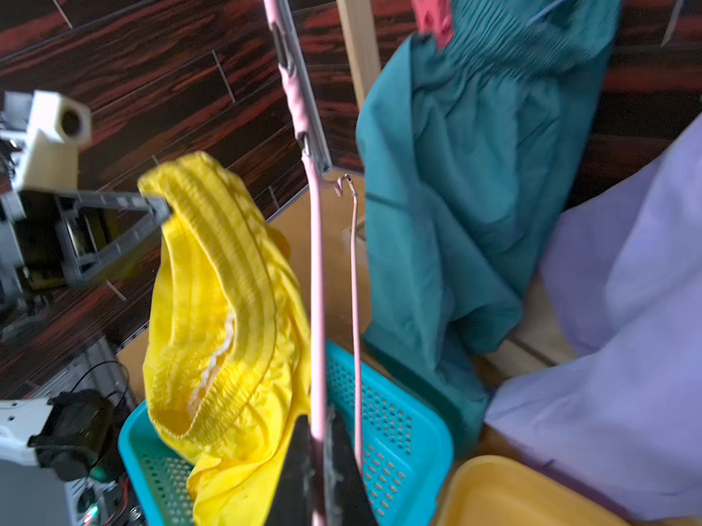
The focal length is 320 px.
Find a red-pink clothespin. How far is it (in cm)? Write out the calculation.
Location: (433, 9)
Edges: (414, 10), (451, 7)
Size in the image = √((451 − 414)² + (10 − 7)²) = 37 px
Real size ≈ 2.2 cm
Distance = focal length × real size ÷ size in the image = 320 × 2.2 ÷ 37 = 19.0 cm
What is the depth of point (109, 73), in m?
0.595
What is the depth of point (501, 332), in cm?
38.3
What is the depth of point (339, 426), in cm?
8.0
